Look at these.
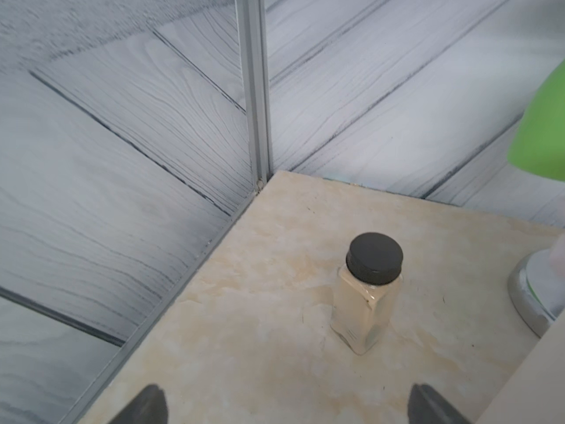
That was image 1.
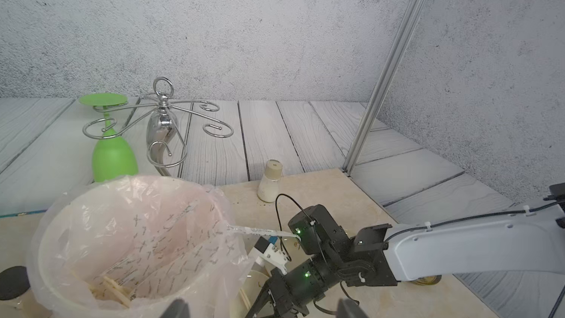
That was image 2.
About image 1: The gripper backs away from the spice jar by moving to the left.
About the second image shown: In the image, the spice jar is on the left.
